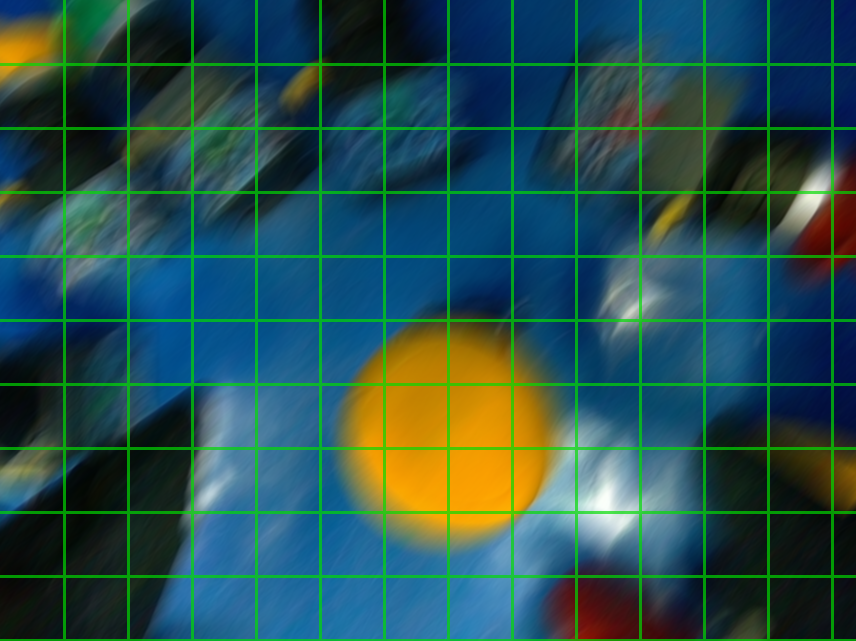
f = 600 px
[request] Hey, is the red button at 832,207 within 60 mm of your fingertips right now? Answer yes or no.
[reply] no
